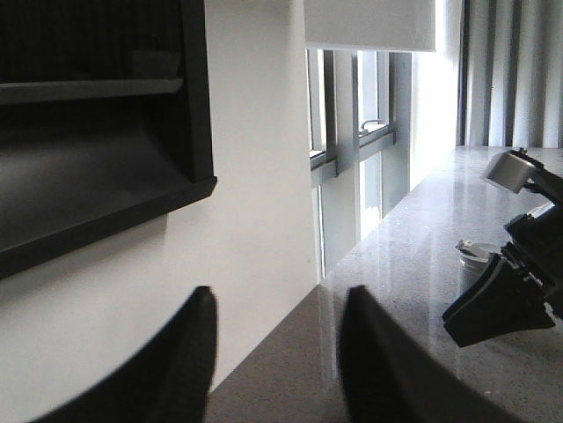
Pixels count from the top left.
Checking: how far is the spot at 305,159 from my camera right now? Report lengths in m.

approximately 0.819 meters

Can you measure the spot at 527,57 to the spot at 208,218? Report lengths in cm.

approximately 214.8 centimeters

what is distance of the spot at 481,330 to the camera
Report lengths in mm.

approximately 354 millimeters

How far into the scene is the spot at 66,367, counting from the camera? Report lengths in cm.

approximately 41.7 centimeters

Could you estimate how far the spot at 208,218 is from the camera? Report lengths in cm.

approximately 58.4 centimeters

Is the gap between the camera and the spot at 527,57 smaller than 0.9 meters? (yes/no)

no

